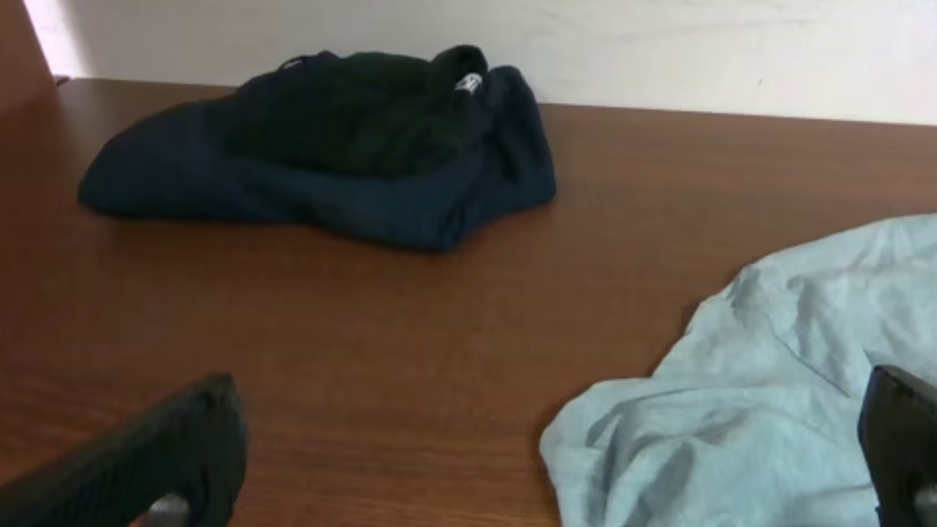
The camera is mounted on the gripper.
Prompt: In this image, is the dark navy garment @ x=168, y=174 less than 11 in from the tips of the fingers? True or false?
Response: False

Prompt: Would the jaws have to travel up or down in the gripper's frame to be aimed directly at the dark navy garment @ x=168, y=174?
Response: Down

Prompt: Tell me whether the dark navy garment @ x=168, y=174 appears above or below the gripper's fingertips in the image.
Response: Above

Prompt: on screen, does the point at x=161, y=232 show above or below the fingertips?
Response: Above

